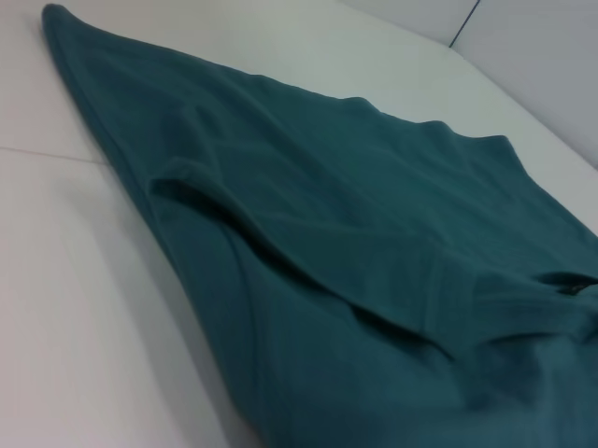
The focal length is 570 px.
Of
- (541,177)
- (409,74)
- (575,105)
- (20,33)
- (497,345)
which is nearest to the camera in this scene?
(497,345)

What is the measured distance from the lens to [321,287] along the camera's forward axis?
0.946ft

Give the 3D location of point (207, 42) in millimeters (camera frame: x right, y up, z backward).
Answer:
(-80, 175, -538)

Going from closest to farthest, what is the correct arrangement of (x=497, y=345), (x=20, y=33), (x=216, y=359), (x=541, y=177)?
1. (x=216, y=359)
2. (x=497, y=345)
3. (x=20, y=33)
4. (x=541, y=177)

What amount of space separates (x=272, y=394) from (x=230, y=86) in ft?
0.970

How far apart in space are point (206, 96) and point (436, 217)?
20.4 centimetres

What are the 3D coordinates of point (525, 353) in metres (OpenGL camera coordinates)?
(0.138, -0.074, -0.340)

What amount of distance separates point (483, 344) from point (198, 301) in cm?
17.6

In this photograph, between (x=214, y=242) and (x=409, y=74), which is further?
(x=409, y=74)

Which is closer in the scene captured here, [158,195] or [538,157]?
[158,195]

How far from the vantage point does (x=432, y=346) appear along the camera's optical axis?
12.11 inches

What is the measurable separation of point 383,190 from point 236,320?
9.23 inches

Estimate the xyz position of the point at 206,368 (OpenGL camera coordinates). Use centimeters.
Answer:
(-3.6, -5.8, -23.6)

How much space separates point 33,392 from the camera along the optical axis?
0.195 meters

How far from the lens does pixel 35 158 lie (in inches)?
11.50

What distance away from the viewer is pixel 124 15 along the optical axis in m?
0.495

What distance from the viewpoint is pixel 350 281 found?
30.1 centimetres

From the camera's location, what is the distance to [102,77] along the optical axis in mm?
382

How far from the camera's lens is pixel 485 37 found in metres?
1.055

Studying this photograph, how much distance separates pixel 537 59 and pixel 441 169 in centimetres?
56.3

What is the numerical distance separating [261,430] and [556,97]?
0.895 metres

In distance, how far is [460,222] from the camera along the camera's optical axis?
18.22 inches

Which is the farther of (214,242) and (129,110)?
(129,110)
